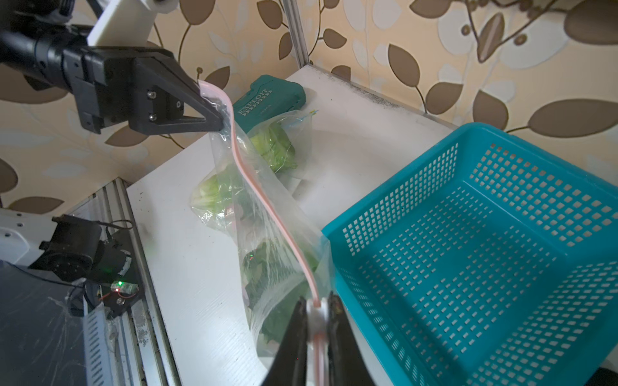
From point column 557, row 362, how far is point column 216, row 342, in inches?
The actual distance between point column 557, row 362 and point column 216, row 342 is close to 18.3 inches.
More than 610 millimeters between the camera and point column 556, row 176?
no
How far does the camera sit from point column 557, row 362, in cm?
From where the picture was taken, point column 557, row 362 is about 24.8 centimeters away.
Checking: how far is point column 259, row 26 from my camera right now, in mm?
In this image, the depth of point column 259, row 26 is roughly 709 millimeters.
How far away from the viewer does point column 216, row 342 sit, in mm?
The range from the camera to point column 216, row 342 is 367 millimeters.
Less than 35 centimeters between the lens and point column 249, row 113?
no
